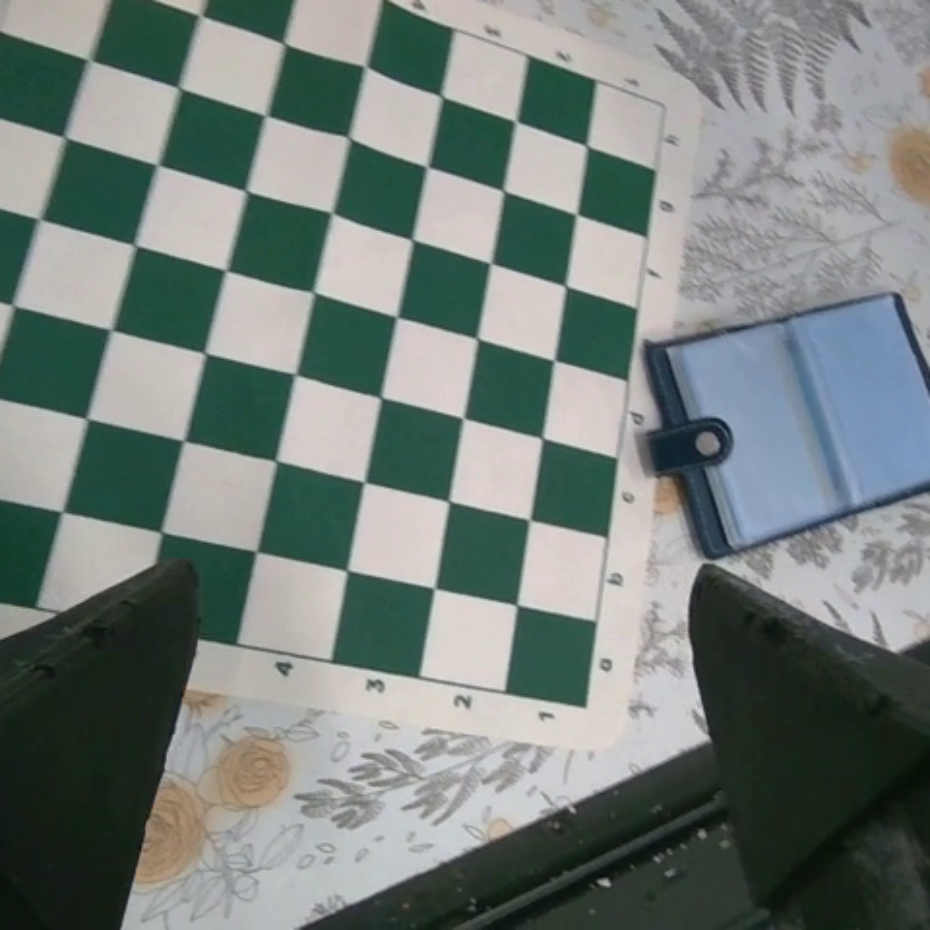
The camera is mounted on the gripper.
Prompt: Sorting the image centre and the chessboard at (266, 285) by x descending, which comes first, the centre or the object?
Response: the centre

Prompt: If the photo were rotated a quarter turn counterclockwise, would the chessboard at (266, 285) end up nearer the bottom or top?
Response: bottom

